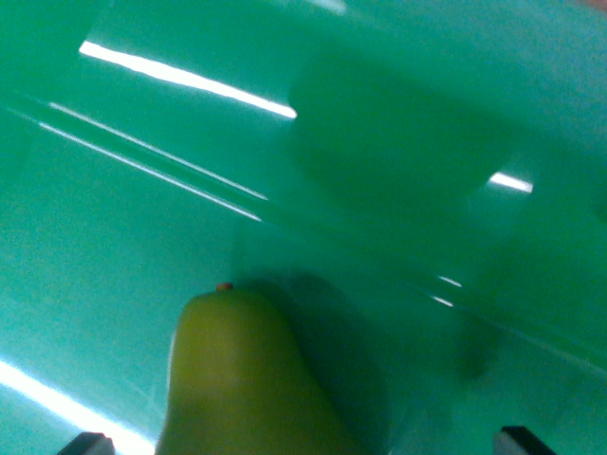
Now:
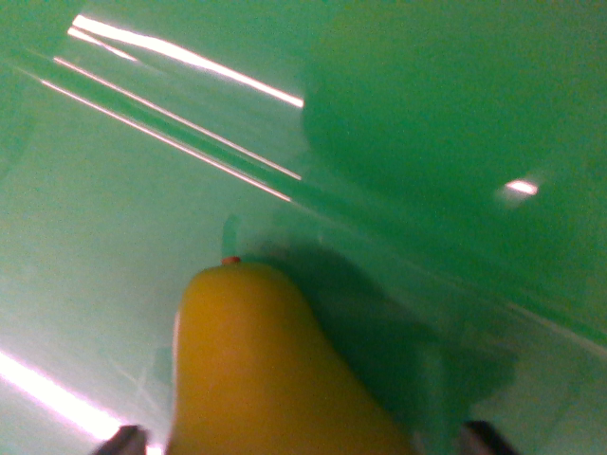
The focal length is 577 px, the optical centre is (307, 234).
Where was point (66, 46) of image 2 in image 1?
[66, 88]
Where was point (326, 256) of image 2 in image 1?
[315, 277]
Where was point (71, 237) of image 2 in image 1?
[81, 268]
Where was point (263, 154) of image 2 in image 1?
[253, 186]
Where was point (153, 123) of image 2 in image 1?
[150, 161]
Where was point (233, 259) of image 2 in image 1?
[226, 285]
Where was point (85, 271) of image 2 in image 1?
[96, 298]
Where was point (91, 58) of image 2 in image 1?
[90, 102]
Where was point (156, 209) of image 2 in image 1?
[158, 239]
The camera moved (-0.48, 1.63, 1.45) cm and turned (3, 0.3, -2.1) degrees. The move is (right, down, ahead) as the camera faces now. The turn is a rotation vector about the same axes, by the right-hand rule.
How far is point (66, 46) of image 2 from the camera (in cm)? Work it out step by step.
In image 1: (66, 88)
Lens distortion: small
Corrected for the turn = (66, 88) rotated by (-3, -0.3, 2.1) degrees = (70, 111)
Disparity in y = 111 - 46 = 65 px
Pixels from centre = 111 - 234 = -123 px
Depth = (focal length · move down - pixels from centre · move ahead) / disparity = (577 · 1.63 - (-123) · 1.45) / 65 = (940.51 - (-178.35)) / 65 = 1118.86 / 65 = 17.2 cm
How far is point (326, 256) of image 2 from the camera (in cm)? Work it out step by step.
In image 1: (315, 277)
Lens distortion: small
Corrected for the turn = (315, 277) rotated by (-3, -0.3, 2.1) degrees = (310, 308)
Disparity in y = 308 - 256 = 52 px
Pixels from centre = 308 - 234 = 74 px
Depth = (focal length · move down - pixels from centre · move ahead) / disparity = (577 · 1.63 - 74 · 1.45) / 52 = (940.51 - 107.3) / 52 = 833.21 / 52 = 16.0 cm
